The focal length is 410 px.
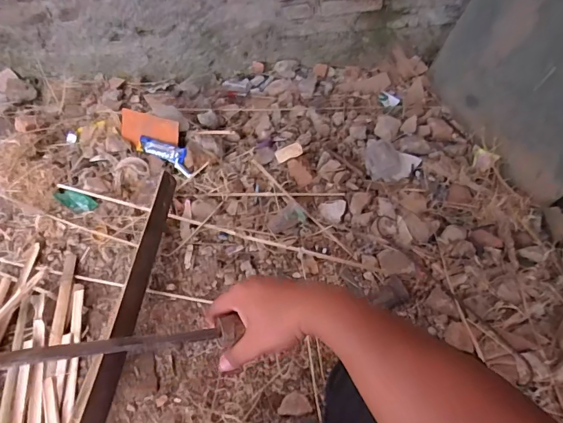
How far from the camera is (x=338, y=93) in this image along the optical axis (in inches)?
57.16

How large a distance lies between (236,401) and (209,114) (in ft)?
2.753

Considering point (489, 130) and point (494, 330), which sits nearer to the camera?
point (494, 330)

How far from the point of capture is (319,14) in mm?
1451

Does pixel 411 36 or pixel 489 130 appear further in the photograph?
pixel 411 36

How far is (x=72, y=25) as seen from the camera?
4.524ft

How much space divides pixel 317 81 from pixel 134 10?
65.8 centimetres

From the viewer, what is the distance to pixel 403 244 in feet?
3.395

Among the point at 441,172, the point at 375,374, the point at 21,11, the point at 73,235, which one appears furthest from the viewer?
the point at 21,11

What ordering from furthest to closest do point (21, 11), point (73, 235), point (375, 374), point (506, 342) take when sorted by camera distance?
point (21, 11) → point (73, 235) → point (506, 342) → point (375, 374)

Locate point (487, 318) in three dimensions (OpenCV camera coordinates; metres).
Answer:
(0.445, 0.230, 0.889)

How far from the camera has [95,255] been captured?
1.029 metres

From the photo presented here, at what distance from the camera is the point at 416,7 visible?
145.0cm

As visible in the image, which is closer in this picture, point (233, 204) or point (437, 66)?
point (233, 204)

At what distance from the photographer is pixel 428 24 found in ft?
4.853

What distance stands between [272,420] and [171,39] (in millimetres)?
1272

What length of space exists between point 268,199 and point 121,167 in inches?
16.40

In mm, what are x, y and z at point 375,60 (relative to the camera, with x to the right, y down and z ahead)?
(347, -556, 1515)

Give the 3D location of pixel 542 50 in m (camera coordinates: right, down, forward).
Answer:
(0.688, -0.425, 1.090)

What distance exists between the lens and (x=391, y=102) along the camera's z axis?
55.68 inches

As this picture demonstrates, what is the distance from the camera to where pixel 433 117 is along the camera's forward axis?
1389mm

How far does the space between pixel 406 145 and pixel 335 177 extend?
0.257 m

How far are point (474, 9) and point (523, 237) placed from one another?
0.756 m
